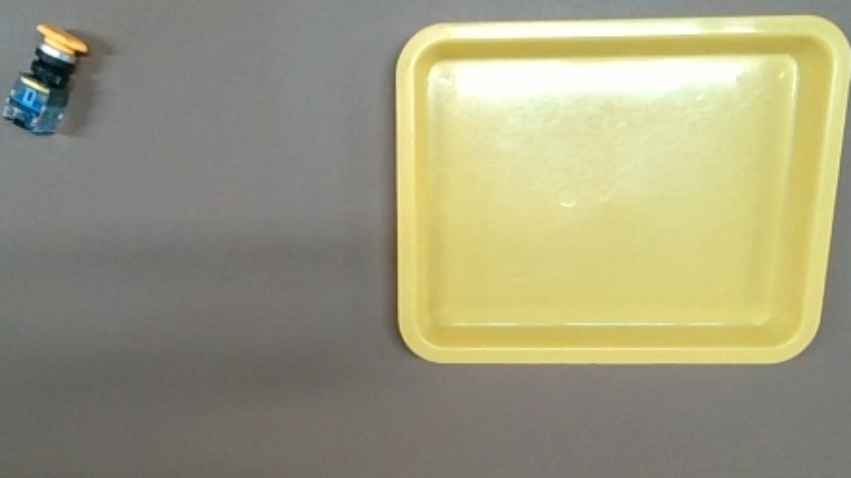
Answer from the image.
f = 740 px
the yellow tray breadth = 333 mm
